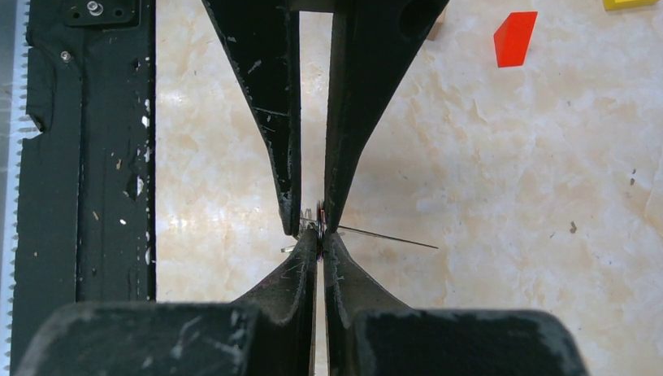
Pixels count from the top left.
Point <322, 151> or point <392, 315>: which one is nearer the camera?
Point <392, 315> is the nearer one.
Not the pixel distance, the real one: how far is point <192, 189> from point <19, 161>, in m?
It comes to 0.161 m.
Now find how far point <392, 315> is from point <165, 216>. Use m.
Somewhere around 0.327 m.
